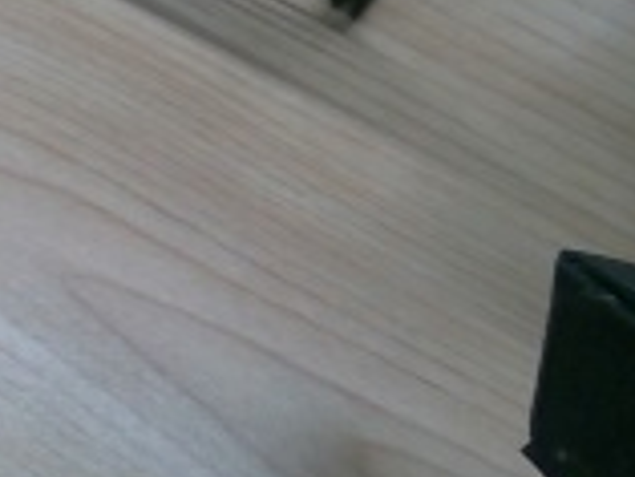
How far apart are point (42, 276) and point (487, 232) in real space, point to point?
Options: 0.7in | 2.9in | 1.1in | 1.8in
2.9in
Which of these two is further from the camera: point (42, 276), point (487, 232)?
Options: point (42, 276) | point (487, 232)
point (487, 232)
Quick sanity check: point (66, 414) more than 2.1in out from the camera?
Options: Yes | No
Yes
